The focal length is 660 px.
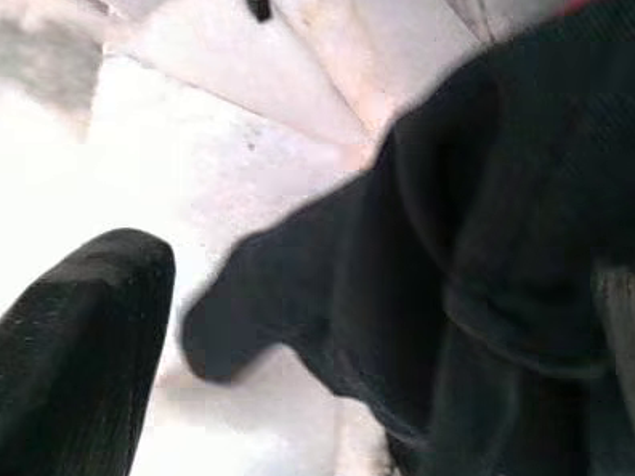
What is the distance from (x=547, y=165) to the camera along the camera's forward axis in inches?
3.97

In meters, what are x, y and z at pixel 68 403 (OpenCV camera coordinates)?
(-0.024, 0.016, 0.063)

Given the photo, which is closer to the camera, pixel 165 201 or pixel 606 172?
pixel 606 172

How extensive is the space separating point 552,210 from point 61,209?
2.220 feet

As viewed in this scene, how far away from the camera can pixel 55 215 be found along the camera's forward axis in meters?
0.70

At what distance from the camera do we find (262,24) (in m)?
0.83

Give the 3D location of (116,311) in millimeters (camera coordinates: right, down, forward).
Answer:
(-23, 9, 75)

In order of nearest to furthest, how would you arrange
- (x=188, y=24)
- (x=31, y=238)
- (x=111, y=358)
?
(x=111, y=358), (x=31, y=238), (x=188, y=24)

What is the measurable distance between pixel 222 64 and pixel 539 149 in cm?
74.6

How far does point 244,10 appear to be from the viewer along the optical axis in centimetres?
83.0

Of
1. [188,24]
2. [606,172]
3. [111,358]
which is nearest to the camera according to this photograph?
[111,358]

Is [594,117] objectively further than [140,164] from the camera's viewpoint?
No

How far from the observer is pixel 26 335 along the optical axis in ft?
0.22

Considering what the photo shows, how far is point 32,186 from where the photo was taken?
70.1cm

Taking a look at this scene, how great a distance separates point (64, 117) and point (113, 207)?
0.12 metres

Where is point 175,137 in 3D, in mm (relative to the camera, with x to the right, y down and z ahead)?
(-165, -118, 760)

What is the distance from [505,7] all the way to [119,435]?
99.8 cm

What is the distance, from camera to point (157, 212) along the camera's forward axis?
2.403 feet

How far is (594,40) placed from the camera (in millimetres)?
89

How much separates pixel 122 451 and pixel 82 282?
23 millimetres

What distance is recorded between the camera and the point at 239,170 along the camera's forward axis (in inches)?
30.44

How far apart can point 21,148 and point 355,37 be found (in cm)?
44.3
